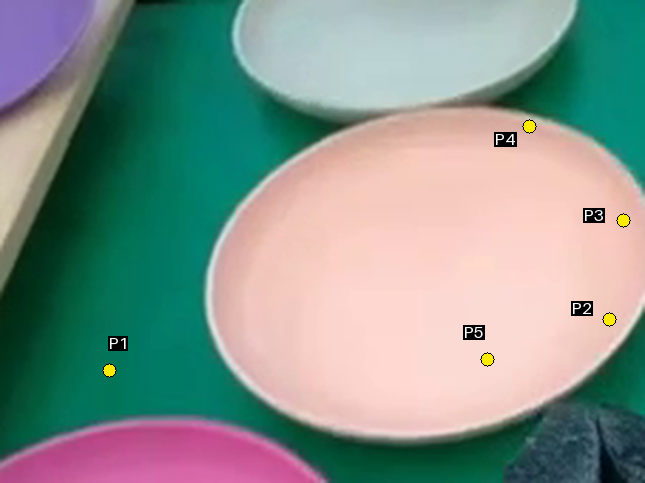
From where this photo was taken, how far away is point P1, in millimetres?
About 429 millimetres
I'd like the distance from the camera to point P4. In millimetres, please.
About 442 millimetres
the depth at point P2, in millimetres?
About 359 millimetres
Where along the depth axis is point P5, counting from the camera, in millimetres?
About 374 millimetres
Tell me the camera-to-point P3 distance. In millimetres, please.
About 392 millimetres
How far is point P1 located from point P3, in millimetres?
About 236 millimetres
